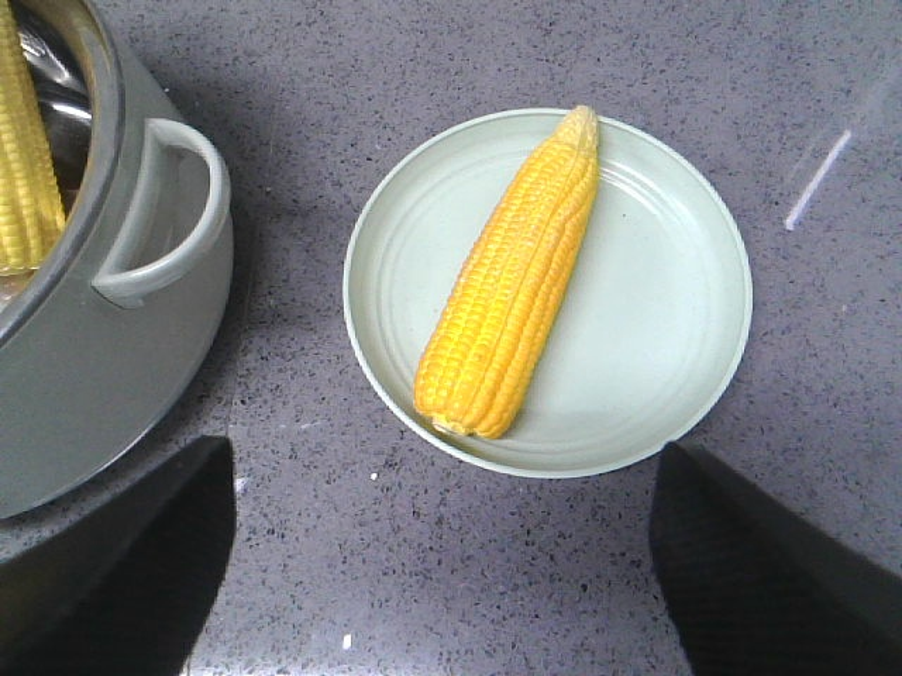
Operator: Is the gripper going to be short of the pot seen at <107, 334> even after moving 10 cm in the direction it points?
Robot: yes
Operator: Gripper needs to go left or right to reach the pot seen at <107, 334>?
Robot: left
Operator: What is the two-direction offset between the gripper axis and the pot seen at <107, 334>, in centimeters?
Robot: left by 12.8, then down by 3.0
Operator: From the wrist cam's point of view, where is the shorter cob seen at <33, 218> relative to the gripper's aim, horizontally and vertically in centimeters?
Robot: left by 17.4, then up by 0.3
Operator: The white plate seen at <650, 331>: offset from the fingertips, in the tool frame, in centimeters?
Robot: right by 10.1, then down by 6.1, then forward by 22.2
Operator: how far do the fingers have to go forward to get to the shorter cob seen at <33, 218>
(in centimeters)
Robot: 19.5
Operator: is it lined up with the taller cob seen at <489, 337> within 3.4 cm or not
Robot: no
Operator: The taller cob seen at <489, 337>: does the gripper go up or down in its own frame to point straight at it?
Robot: down
